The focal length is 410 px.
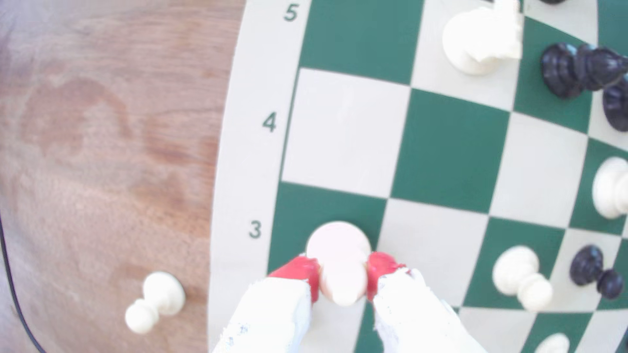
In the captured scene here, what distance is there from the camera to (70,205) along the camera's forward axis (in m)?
0.146

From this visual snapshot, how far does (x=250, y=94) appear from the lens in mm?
131

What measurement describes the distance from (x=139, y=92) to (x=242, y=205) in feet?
0.195

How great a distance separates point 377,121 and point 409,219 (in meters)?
0.035

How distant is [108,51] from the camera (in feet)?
0.430

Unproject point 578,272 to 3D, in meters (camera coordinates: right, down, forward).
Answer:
(0.102, 0.036, 0.131)

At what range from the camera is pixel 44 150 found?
5.57 inches

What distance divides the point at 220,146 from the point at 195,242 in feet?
0.125

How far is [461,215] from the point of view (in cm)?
13.5

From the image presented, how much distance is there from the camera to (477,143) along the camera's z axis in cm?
12.9

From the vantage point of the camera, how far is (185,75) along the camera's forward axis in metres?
0.131

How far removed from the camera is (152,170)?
0.457 feet

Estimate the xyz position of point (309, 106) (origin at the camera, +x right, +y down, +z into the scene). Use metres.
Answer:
(-0.007, -0.026, 0.131)

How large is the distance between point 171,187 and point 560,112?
148 mm

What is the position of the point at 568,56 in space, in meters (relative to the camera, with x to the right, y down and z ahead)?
(0.083, -0.045, 0.109)

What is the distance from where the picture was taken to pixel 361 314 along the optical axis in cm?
14.5

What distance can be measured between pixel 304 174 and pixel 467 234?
6.1 centimetres

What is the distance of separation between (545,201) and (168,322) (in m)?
0.161
